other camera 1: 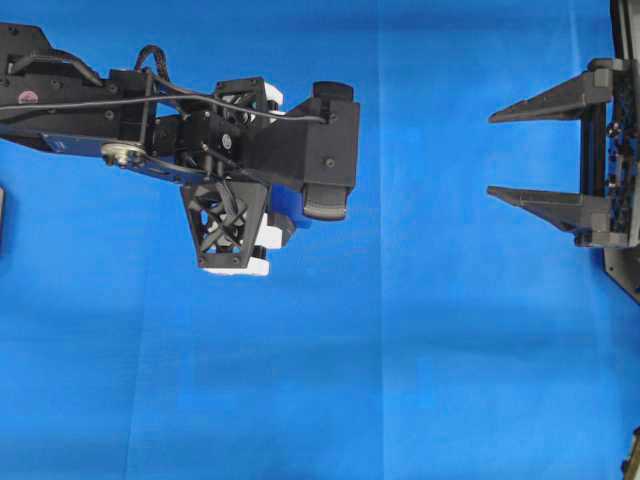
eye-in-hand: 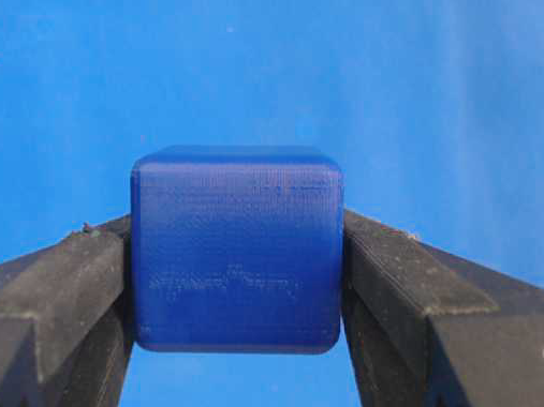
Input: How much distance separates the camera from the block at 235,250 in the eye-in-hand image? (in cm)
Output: 13.4 cm
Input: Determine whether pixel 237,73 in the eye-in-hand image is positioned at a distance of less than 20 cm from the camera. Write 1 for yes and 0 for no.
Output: 0
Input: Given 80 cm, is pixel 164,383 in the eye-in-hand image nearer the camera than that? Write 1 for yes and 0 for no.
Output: 1
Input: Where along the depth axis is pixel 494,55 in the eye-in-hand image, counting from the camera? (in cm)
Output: 38.1 cm
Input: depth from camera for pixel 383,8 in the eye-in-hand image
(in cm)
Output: 37.7 cm
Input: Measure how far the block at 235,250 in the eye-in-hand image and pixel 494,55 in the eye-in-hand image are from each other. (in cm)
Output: 29.3 cm
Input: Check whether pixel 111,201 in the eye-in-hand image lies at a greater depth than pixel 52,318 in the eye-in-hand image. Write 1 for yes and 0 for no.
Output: 1
